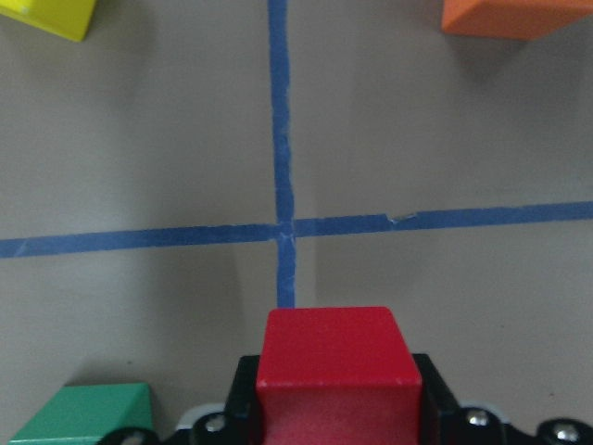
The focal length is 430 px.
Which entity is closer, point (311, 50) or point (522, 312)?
point (311, 50)

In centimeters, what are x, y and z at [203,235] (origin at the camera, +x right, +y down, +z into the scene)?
(-5.1, 0.6, 22.9)

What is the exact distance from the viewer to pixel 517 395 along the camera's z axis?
25.2cm

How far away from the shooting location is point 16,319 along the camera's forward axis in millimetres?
232

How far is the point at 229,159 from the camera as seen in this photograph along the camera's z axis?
0.733ft

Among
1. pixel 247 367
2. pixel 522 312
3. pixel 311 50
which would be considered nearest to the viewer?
pixel 247 367

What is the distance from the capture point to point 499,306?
0.242 meters

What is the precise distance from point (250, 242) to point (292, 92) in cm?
8.1

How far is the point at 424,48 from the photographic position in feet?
0.717

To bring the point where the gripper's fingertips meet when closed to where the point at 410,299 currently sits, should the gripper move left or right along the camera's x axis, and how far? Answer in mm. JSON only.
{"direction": "right", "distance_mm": 49}

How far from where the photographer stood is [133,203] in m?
0.225

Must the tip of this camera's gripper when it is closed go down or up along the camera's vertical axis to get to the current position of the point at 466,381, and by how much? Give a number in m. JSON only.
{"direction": "down", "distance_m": 0.034}

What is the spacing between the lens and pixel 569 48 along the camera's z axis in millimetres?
221

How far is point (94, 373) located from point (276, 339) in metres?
0.145

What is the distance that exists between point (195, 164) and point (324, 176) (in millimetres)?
68

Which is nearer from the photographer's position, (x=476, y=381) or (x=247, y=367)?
(x=247, y=367)

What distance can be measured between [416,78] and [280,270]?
12.3cm

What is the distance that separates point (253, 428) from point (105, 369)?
0.152 m

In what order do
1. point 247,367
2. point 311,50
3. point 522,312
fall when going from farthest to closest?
point 522,312 > point 311,50 > point 247,367

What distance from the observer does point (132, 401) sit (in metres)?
0.220

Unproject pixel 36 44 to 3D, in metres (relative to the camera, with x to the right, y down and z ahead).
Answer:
(-0.129, -0.089, 0.211)

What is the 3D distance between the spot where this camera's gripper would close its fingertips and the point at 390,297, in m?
0.089

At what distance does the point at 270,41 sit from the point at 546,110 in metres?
0.149

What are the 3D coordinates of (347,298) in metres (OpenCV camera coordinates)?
(0.027, 0.041, 0.238)

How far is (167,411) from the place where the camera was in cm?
24.4

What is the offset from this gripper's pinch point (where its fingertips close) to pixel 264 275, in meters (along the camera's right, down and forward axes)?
(-0.031, -0.029, 0.074)
